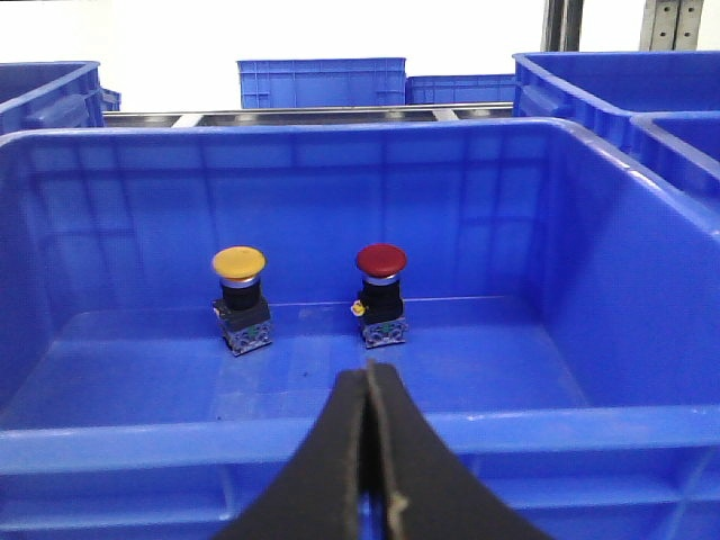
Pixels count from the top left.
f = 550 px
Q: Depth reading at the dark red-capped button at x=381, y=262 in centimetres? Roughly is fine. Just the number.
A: 38
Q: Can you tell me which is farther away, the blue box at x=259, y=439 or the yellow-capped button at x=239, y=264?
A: yellow-capped button
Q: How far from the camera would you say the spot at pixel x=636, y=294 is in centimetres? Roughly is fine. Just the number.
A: 30
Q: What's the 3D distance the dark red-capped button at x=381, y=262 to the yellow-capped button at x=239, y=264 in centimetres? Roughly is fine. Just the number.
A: 10
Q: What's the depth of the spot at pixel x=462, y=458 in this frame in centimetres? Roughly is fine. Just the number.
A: 15
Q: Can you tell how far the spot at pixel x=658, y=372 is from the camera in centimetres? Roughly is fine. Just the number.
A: 28
